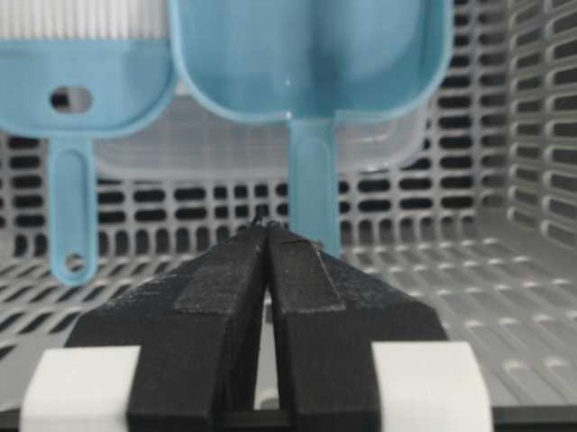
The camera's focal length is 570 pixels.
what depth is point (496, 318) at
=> 310 millimeters
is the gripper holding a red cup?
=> No, there's no red cup in view.
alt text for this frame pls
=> A dark robot gripper above a blue dustpan and brush in a slotted grey basket.
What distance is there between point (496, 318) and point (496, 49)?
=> 192 millimeters
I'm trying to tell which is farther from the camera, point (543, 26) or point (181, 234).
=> point (181, 234)
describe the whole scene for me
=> The camera looks down into a grey plastic basket with slotted walls and floor. Inside are a light blue scoop-like item with a long handle and a blue brush with pale bristles, next to some translucent plastic. A dark two-fingered gripper with white parts at its base reaches in from the bottom of the frame.
